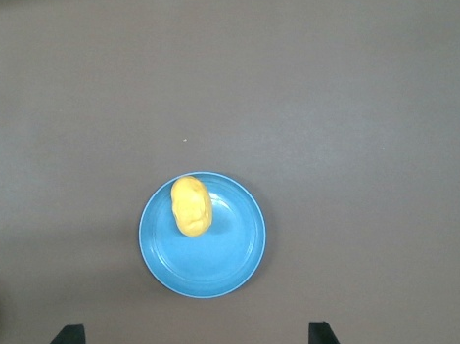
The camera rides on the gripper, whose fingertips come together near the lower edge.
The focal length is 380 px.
To be level with the plate at x=220, y=260, the gripper must still advance 17.1 in.
The lateral shift required before the jaws line up with the plate at x=220, y=260 is 0.5 in right.
